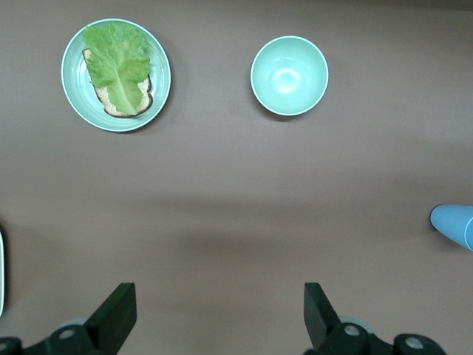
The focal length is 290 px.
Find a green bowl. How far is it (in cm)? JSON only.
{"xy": [290, 69], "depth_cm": 53.5}
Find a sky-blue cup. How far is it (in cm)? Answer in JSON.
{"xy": [452, 220], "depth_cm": 50.0}
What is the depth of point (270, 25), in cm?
53.4
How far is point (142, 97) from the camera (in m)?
0.530
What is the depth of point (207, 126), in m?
0.557
